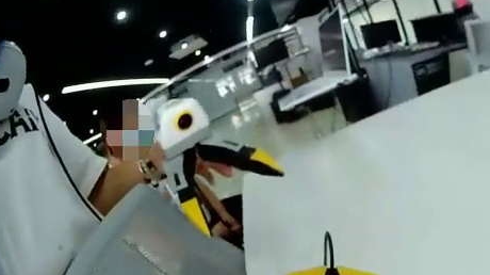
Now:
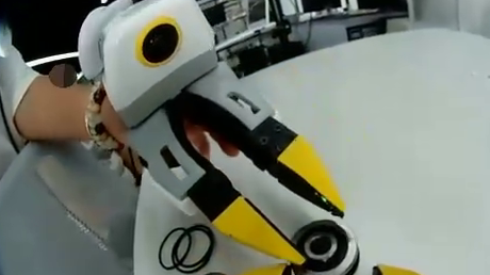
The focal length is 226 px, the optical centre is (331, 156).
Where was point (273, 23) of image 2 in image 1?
[354, 75]
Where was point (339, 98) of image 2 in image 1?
[441, 174]
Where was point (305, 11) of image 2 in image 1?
[368, 47]
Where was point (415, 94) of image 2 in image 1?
out of view
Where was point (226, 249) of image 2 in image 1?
out of view
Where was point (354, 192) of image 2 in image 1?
out of view
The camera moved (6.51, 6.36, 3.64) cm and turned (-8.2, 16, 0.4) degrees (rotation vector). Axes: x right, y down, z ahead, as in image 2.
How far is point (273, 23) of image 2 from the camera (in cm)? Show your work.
Same point in image 1: (354, 75)
Lens distortion: too large to triangulate
Depth by eye ≈ 59.6 cm
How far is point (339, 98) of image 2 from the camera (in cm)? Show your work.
Same point in image 1: (441, 174)
Lens distortion: too large to triangulate
Depth by eye ≈ 32.2 cm
